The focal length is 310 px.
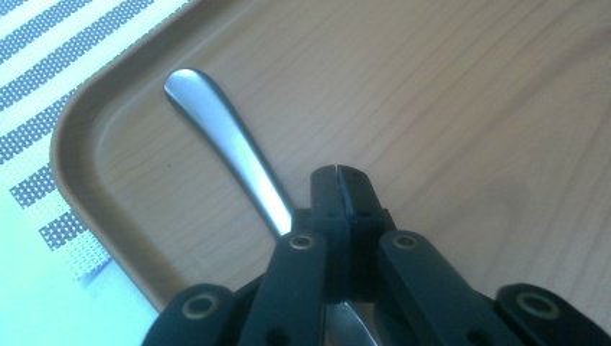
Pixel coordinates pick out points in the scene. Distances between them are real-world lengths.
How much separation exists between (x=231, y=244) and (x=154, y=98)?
0.222 ft

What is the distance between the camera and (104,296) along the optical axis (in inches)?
4.34

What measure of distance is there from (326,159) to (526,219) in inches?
3.02

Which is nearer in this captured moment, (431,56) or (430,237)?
(430,237)

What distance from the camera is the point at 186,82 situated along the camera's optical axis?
125 mm

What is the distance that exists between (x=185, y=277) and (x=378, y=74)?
10.8cm

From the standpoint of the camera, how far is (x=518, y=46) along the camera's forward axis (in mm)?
134

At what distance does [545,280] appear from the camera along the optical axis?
108 mm

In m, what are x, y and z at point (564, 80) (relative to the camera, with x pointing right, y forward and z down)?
(0.108, 0.129, -0.039)

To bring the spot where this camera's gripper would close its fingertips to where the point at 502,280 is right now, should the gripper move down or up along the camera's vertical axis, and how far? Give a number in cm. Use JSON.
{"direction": "down", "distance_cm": 3.0}

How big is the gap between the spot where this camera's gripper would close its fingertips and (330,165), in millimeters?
12

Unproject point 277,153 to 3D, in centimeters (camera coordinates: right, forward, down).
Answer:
(-1.1, 12.1, -0.8)

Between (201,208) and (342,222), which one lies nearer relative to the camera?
(342,222)

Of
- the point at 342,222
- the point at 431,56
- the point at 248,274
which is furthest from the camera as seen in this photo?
the point at 431,56

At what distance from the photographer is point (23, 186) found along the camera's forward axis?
0.121 metres

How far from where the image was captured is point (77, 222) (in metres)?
0.117

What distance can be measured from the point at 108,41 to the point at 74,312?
0.370ft

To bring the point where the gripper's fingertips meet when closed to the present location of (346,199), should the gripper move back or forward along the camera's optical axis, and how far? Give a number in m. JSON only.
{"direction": "back", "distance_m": 0.030}

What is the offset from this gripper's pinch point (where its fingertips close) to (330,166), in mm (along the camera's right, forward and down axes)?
(0, 5, -10)

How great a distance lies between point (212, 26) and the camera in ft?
0.444

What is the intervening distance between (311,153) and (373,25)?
6.6 centimetres

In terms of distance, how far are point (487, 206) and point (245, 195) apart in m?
0.090

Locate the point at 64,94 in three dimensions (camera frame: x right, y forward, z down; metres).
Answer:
(-0.103, 0.132, -0.034)

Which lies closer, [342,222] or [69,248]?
[342,222]

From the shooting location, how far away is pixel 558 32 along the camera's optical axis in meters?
0.136

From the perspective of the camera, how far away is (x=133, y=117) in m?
0.125

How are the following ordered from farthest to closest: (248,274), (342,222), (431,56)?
(431,56), (248,274), (342,222)
